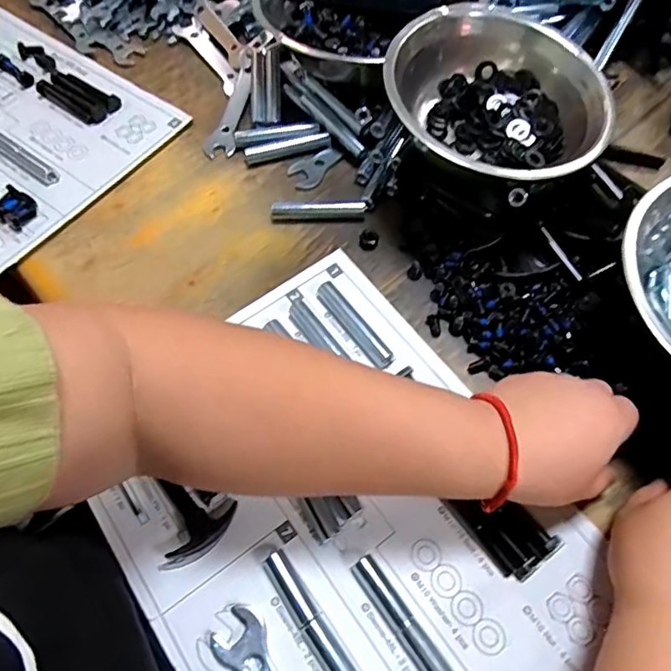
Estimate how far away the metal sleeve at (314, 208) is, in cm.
52.1
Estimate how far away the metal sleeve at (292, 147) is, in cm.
55.9
